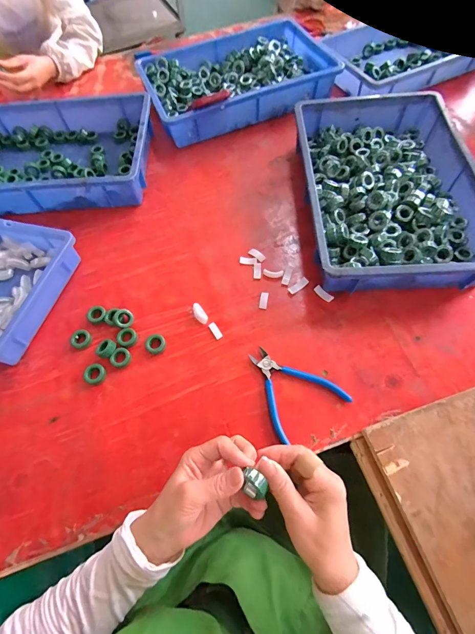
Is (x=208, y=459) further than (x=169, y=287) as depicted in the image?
No

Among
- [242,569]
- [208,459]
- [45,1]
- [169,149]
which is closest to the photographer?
[208,459]

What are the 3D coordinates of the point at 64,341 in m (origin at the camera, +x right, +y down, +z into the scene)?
(-0.278, 0.040, 0.494)

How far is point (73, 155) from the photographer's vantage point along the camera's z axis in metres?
0.708

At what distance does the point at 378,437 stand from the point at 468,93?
882 mm

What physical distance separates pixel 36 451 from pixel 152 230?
414 mm

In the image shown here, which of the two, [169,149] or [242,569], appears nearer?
[242,569]

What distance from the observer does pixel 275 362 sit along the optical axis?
1.505 ft

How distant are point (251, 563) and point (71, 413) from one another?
0.317 meters

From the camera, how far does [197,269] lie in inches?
21.94

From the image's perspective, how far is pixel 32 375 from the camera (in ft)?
1.551

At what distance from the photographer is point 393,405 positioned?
0.433m

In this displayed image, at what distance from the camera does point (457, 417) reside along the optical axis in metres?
0.406

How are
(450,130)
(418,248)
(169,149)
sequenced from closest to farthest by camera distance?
(418,248) → (450,130) → (169,149)

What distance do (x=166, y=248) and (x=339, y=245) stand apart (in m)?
0.314

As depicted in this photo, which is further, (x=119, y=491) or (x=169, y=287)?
(x=169, y=287)

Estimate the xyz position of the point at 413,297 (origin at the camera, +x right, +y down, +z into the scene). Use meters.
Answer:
(0.289, -0.032, 0.503)

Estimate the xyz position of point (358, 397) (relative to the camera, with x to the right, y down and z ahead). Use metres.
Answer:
(0.172, 0.115, 0.439)

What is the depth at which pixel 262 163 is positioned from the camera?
0.670 meters

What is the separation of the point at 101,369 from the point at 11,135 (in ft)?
2.175

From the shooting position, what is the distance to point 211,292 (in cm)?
53.3

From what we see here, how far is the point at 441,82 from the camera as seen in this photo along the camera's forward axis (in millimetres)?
763

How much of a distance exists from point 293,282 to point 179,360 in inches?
8.98
